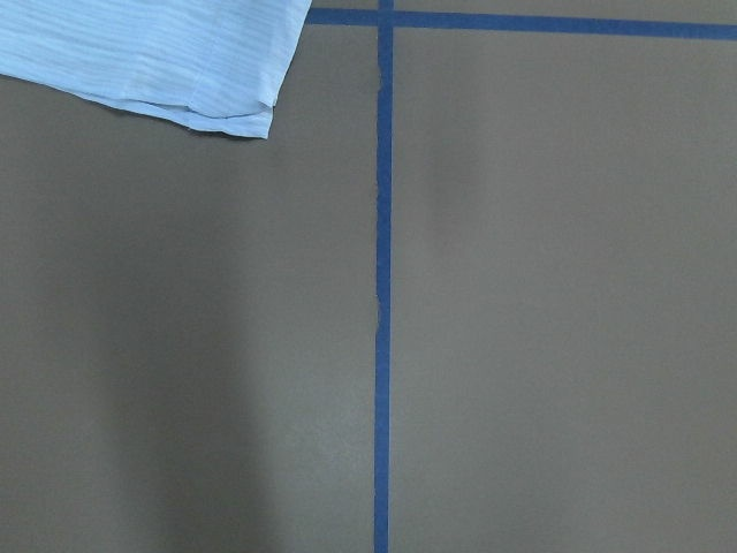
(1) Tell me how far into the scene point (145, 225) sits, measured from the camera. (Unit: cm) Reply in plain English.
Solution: About 34.1 cm from the camera.
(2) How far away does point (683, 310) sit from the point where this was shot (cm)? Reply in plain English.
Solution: About 37.7 cm from the camera.
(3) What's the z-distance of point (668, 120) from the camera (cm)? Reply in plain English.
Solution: 36.5 cm from the camera.
